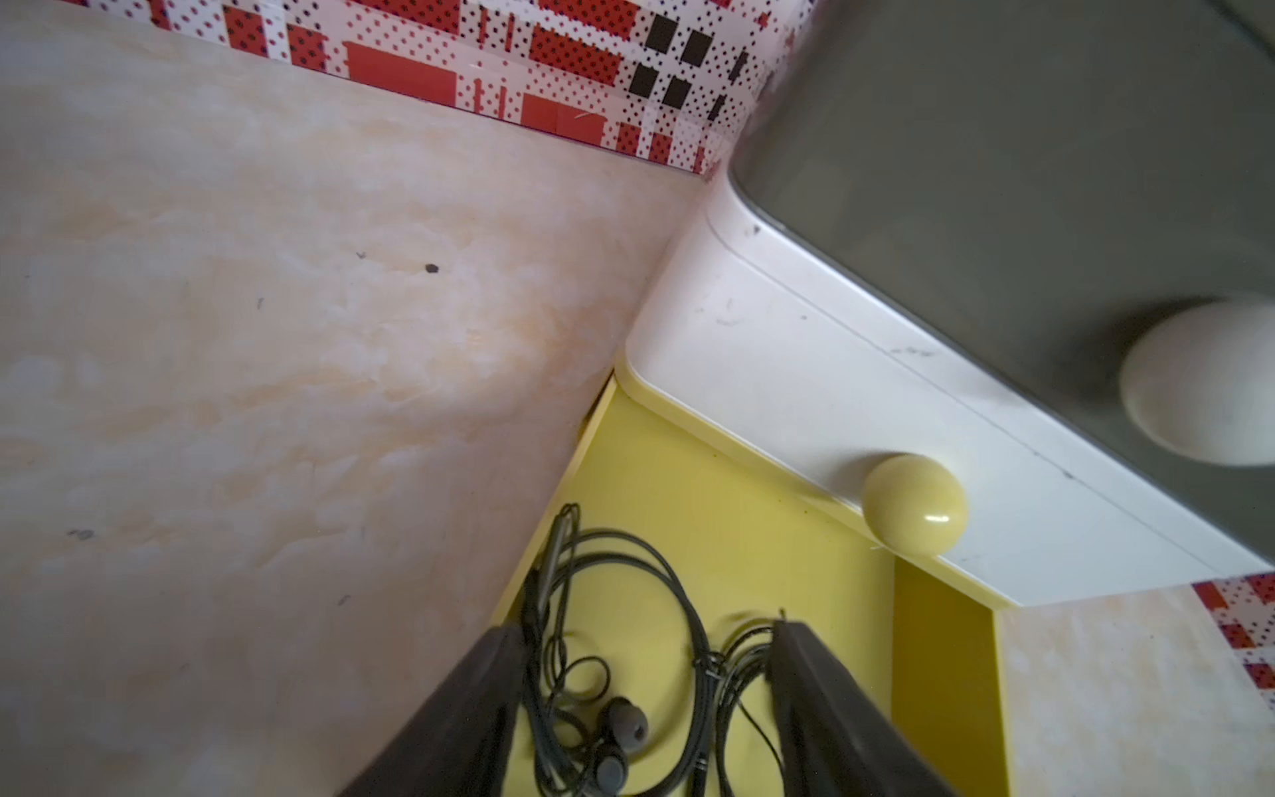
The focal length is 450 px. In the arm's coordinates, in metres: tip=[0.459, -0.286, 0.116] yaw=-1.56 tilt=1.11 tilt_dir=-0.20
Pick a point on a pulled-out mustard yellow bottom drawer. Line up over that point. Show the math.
Pulled-out mustard yellow bottom drawer: pixel (759, 554)
Spot straight below the gripper: (549, 678)
Gap right in the picture ≈ 0.101 m
Gap up in the picture ≈ 0.052 m
Picture right, in the arm's axes = (cos(yaw), sin(yaw)) = (cos(-1.56), sin(-1.56)) = (0.011, -1.000)
Picture up, in the arm's axes = (-sin(yaw), cos(yaw)) = (1.000, 0.011)
Move = gap right * picture right + gap up * picture up = 0.101 * (0.011, -1.000) + 0.052 * (1.000, 0.011) = (0.053, -0.100) m
Goal = tip + move = (0.459, -0.286) + (0.053, -0.100) = (0.512, -0.386) m
Distance to move = sqrt(0.053^2 + (-0.100)^2) = 0.113 m
Lined up before the move (within 0.02 m)? 0.113 >= 0.02, so no
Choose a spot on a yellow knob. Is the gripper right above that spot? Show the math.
Yellow knob: pixel (914, 496)
Spot straight below the gripper: (549, 678)
Gap right in the picture ≈ 0.079 m
Gap up in the picture ≈ 0.038 m
Picture right, in the arm's axes = (cos(yaw), sin(yaw)) = (cos(-1.56), sin(-1.56)) = (0.011, -1.000)
Picture up, in the arm's axes = (-sin(yaw), cos(yaw)) = (1.000, 0.011)
Move = gap right * picture right + gap up * picture up = 0.079 * (0.011, -1.000) + 0.038 * (1.000, 0.011) = (0.039, -0.079) m
Goal = tip + move = (0.459, -0.286) + (0.039, -0.079) = (0.498, -0.365) m
Distance to move = sqrt(0.039^2 + (-0.079)^2) = 0.088 m
Lined up (within 0.02 m)? 0.088 >= 0.02, so no
